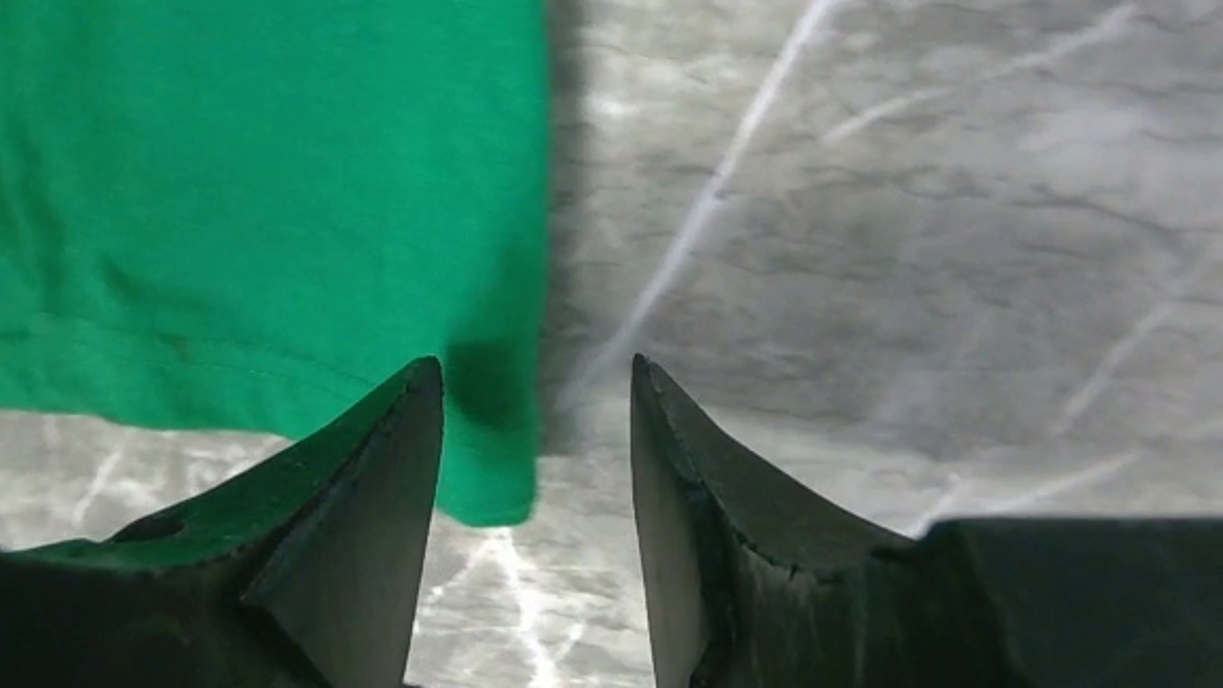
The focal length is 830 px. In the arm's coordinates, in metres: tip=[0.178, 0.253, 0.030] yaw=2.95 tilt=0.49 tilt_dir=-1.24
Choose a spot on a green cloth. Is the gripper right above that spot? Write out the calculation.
Green cloth: at (210, 132)
Going straight down, the gripper lands at: (562, 327)
Error right in the image ~ -0.067 m
Error up in the image ~ 0.037 m
Image right, in the arm's axes = (cos(yaw), sin(yaw)) = (cos(2.95), sin(2.95)) = (-0.982, 0.190)
Image up, in the arm's axes = (-sin(yaw), cos(yaw)) = (-0.190, -0.982)
Move = error right * image right + error up * image up = -0.067 * (-0.982, 0.190) + 0.037 * (-0.190, -0.982) = (0.059, -0.049) m
Target = tip + move = (0.178, 0.253) + (0.059, -0.049) = (0.237, 0.204) m
Length of the move = sqrt(0.059**2 + (-0.049)**2) = 0.077 m
Lined up (within 0.02 m)? 0.077 >= 0.02, so no
